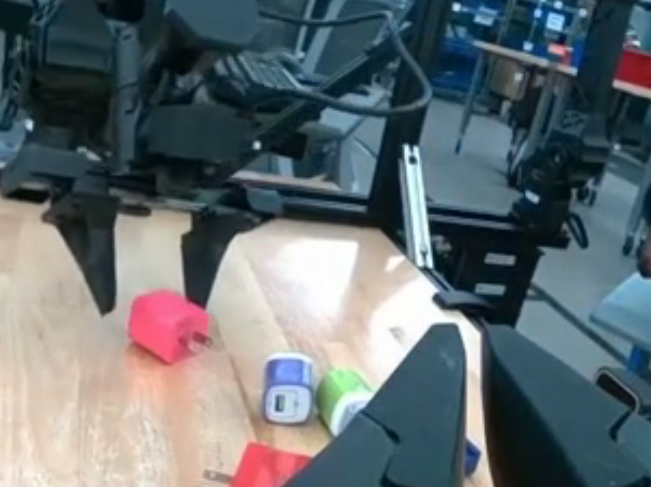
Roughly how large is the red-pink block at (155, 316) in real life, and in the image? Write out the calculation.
Actual size ~ 4.5 cm
Edge pixels: (135, 303), (192, 341)
Size in pixels = sqrt((192 - 135)**2 + (341 - 303)**2) = 69 px
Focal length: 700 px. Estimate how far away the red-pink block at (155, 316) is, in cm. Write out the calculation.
Depth = focal length * actual size / size in pixels = 700 * 4.5 / 69 = 45.7 cm
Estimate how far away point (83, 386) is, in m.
0.412
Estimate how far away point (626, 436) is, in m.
0.069
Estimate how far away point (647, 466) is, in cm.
6.3
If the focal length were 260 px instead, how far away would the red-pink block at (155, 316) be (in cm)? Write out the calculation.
Depth = focal length * actual size / size in pixels = 260 * 4.5 / 69 = 17.0 cm
